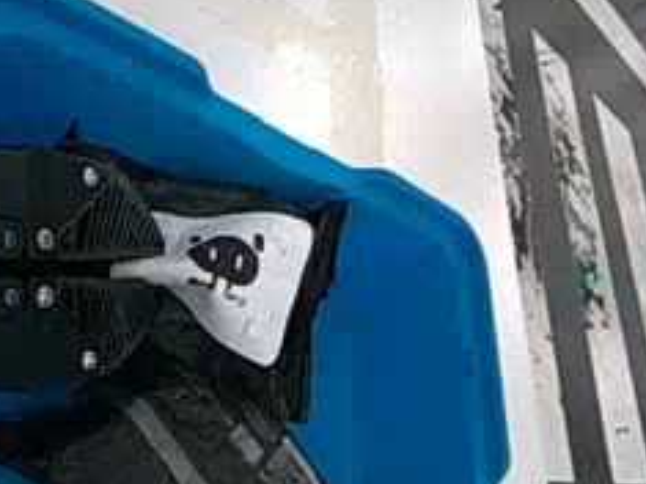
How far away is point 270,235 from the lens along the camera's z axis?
20.1cm

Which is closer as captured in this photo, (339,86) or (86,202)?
(86,202)

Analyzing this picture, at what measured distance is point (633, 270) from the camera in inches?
120.79

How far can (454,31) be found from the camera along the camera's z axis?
0.54m

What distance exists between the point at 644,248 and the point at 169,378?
3671 mm

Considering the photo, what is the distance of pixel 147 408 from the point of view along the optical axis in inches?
7.72

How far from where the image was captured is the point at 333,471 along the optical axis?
0.899 ft

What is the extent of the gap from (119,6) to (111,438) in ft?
0.65

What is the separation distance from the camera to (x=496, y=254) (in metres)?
0.46

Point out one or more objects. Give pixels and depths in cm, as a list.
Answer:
- black package [226, 268]: 18.9 cm

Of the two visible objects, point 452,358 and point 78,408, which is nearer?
point 78,408

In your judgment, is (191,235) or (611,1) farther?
(611,1)

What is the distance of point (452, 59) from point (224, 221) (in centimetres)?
38.3

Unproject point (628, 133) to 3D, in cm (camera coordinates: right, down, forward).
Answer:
(200.2, -71.3, 384.1)

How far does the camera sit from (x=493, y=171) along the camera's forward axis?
1.656 feet

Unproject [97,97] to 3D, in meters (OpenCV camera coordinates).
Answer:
(-0.071, -0.045, 0.193)

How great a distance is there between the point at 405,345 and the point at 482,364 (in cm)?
3.8

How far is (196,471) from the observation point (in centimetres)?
20.0
